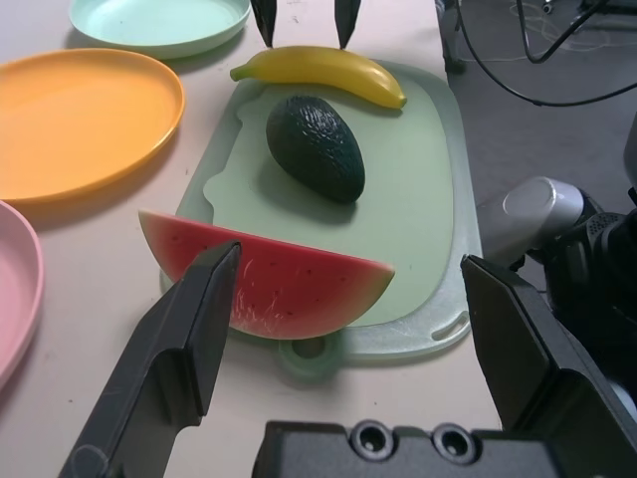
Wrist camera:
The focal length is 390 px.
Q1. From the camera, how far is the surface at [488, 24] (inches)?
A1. Its depth is about 82.6 in.

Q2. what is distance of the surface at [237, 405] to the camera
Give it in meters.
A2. I'd say 0.202 m.

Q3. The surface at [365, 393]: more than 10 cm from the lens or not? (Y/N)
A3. Y

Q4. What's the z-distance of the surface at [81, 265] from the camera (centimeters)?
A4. It's roughly 25.4 cm from the lens.

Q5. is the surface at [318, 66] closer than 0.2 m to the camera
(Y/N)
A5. N

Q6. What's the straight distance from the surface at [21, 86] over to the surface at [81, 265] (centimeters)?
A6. About 23.7 cm apart.

